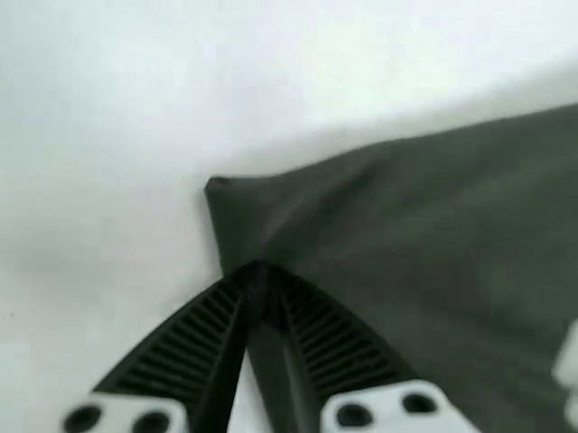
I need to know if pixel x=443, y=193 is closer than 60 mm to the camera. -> No
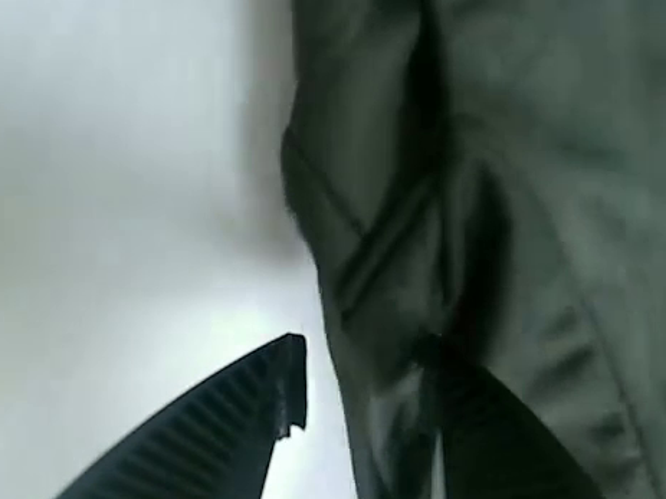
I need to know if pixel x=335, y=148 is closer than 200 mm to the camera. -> Yes
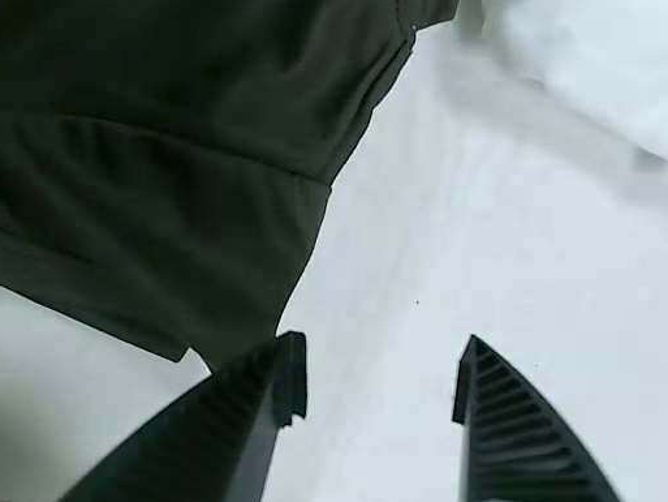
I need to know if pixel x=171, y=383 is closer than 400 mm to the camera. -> Yes
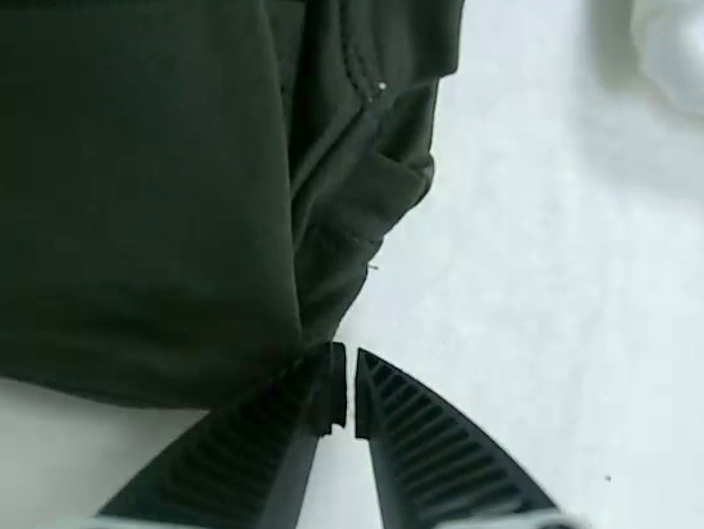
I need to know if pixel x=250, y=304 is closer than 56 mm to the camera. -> No
